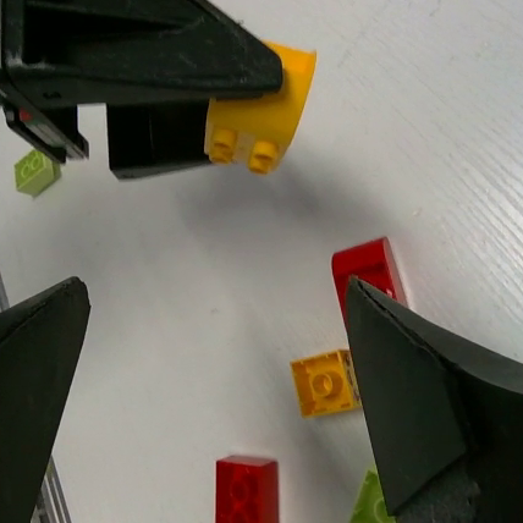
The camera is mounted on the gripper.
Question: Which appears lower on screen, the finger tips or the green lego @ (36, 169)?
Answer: the finger tips

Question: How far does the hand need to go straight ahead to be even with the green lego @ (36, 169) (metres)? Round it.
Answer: 0.26 meters

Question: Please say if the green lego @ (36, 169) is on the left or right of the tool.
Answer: left

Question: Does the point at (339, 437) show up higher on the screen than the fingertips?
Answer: no

